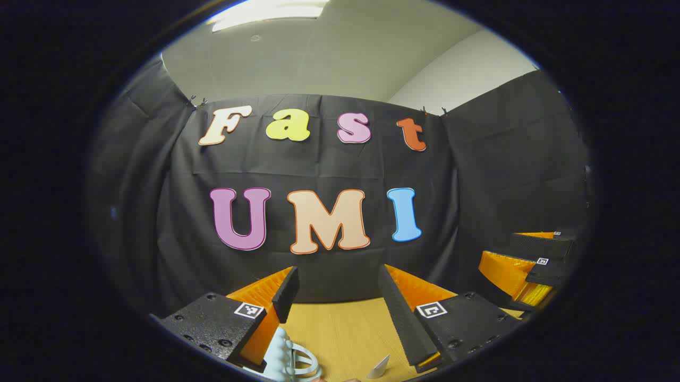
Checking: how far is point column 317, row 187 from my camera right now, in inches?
around 28.1in
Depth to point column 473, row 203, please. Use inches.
around 26.3in
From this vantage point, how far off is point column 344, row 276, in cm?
around 63.8cm
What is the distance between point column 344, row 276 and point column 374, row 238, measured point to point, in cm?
around 22.6cm
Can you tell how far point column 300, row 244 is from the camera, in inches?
around 24.9in
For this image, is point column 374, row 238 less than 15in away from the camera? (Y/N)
N
